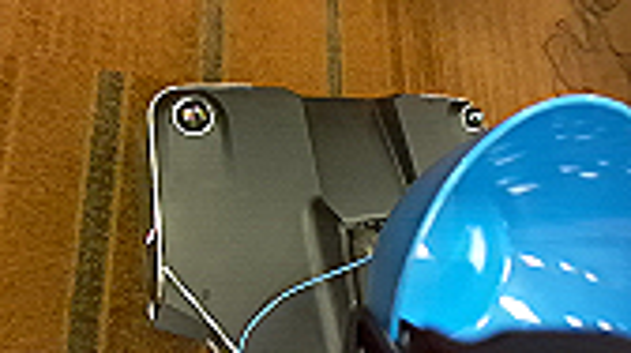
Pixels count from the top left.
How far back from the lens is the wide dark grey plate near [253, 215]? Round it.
18 in

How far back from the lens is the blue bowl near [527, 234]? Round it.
7 in

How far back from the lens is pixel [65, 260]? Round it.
24 in

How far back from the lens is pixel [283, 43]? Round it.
36 in

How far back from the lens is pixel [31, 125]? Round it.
25 in

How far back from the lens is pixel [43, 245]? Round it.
24 in

